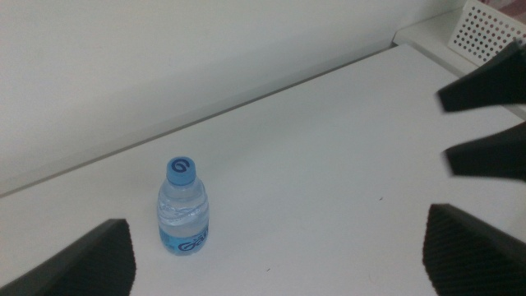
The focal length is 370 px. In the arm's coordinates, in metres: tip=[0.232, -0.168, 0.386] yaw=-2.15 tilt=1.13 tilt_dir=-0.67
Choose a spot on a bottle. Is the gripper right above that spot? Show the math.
Bottle: at (182, 209)
Going straight down, the gripper lands: below the image
Error right in the image ≈ -0.057 m
Error up in the image ≈ 0.195 m
Image right, in the arm's axes = (cos(yaw), sin(yaw)) = (cos(-2.15), sin(-2.15)) = (-0.547, -0.837)
Image up, in the arm's axes = (-sin(yaw), cos(yaw)) = (0.837, -0.547)
Move = error right × image right + error up × image up = -0.057 × (-0.547, -0.837) + 0.195 × (0.837, -0.547) = (0.194, -0.059) m
Goal = tip + move = (0.232, -0.168) + (0.194, -0.059) = (0.426, -0.227) m
Length of the move = √(0.194² + (-0.059)²) = 0.203 m
Lined up (within 0.02 m)? 0.203 ≥ 0.02, so no
